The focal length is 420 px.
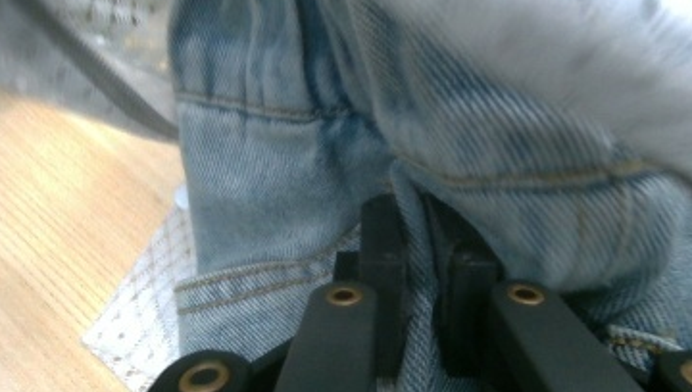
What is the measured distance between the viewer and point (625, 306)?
7.0cm

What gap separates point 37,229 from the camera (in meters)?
0.161

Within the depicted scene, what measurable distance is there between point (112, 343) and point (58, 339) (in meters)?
0.017

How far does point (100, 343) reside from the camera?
0.473 ft

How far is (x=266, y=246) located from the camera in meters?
0.099

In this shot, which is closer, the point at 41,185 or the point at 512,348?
the point at 512,348

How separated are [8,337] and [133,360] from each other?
0.137ft

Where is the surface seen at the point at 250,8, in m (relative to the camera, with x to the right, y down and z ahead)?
(-0.021, -0.042, 0.096)

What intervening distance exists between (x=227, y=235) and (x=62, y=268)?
0.295ft

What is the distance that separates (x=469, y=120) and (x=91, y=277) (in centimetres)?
14.5

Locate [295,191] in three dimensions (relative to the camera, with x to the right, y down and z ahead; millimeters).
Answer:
(-12, -1, 98)

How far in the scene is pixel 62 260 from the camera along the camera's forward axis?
0.511 ft

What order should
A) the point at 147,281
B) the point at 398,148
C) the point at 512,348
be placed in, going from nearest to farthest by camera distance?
1. the point at 512,348
2. the point at 398,148
3. the point at 147,281

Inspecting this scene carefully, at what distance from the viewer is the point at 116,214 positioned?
0.163 m

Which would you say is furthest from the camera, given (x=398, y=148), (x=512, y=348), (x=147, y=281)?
(x=147, y=281)

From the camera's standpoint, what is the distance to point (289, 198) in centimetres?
9.8

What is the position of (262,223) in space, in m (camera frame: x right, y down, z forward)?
(-0.020, 0.007, 0.100)

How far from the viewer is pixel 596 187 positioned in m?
0.070

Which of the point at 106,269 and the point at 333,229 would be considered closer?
the point at 333,229

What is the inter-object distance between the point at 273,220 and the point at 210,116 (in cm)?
2.9

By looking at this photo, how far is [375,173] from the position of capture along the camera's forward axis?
96 mm

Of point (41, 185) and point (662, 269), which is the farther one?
point (41, 185)
